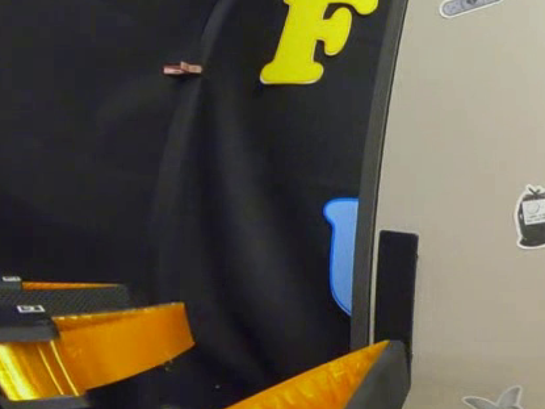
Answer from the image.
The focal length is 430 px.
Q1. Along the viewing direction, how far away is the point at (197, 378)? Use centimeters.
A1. ~101.3 centimeters.

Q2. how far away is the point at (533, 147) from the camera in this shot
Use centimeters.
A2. ~25.5 centimeters.

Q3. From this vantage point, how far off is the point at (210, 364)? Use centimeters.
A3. ~100.7 centimeters.

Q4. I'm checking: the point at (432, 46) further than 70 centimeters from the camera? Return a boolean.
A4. False

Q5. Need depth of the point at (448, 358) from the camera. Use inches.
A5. ~11.5 inches.

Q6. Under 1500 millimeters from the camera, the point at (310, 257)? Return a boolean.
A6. True

